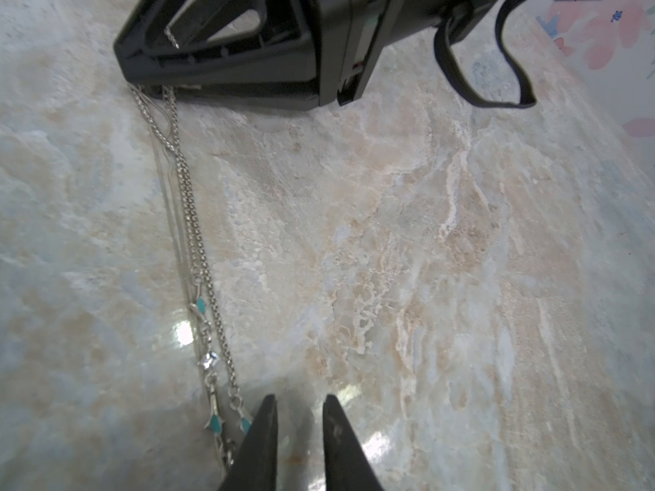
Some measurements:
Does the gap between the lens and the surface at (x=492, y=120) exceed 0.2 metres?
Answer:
Yes.
